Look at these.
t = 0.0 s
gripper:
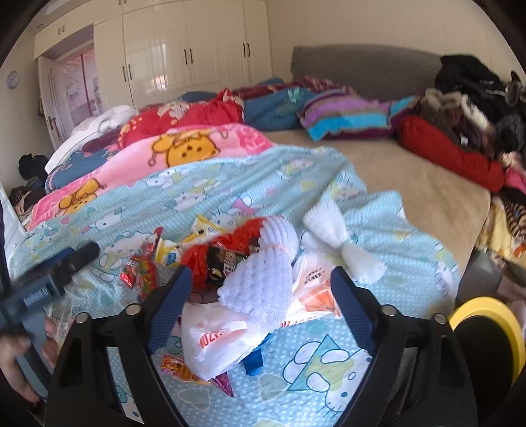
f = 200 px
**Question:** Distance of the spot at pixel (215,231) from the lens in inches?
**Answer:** about 11.0in

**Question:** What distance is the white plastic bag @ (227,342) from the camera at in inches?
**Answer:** about 5.0in

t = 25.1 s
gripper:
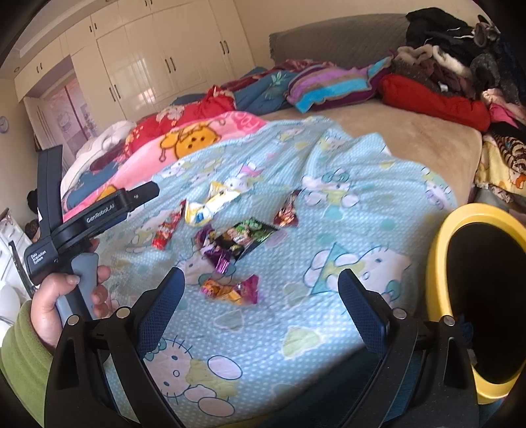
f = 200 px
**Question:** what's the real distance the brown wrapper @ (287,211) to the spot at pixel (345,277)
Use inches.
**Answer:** about 7.1in

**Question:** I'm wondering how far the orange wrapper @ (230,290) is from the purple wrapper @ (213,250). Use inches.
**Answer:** about 2.8in

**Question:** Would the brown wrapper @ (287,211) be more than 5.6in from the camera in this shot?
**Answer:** yes

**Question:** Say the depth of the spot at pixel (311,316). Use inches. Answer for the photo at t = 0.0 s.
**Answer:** about 6.9in

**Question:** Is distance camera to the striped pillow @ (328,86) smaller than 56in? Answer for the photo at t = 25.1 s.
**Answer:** yes

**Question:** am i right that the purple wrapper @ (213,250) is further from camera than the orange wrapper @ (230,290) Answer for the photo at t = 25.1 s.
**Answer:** yes

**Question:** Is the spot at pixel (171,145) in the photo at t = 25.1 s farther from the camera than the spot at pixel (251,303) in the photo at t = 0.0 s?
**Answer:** yes

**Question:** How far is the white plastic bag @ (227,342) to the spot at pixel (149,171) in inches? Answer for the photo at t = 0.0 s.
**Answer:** about 20.5in

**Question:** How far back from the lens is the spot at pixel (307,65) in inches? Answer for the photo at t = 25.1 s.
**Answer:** about 45.6in

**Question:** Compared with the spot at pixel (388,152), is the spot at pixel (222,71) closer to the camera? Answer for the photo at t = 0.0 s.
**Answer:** no

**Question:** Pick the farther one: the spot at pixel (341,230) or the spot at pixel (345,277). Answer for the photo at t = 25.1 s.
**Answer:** the spot at pixel (341,230)

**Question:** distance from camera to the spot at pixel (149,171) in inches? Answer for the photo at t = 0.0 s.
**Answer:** about 19.6in

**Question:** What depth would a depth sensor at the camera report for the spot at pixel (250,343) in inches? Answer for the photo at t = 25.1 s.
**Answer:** about 6.7in

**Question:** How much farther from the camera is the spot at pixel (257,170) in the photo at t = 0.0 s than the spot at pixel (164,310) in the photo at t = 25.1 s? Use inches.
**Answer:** 14.3in

